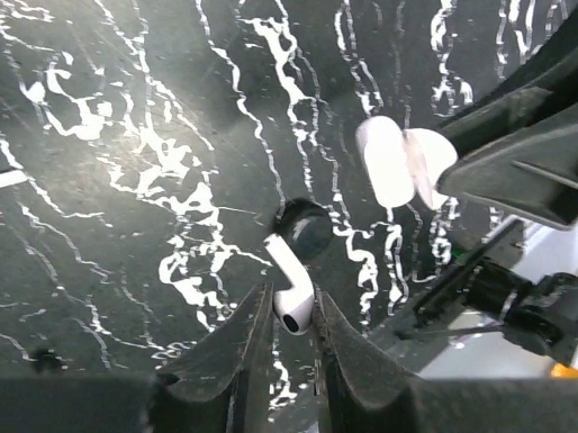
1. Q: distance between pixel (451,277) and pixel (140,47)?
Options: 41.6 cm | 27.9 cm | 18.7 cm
41.6 cm
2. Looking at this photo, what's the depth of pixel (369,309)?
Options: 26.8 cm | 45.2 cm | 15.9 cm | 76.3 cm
45.2 cm
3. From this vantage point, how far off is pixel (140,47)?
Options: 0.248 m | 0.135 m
0.248 m
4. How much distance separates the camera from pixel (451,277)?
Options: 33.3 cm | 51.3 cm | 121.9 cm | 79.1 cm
51.3 cm
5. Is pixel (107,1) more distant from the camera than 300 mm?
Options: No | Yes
No
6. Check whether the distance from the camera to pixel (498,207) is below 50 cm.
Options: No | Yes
Yes
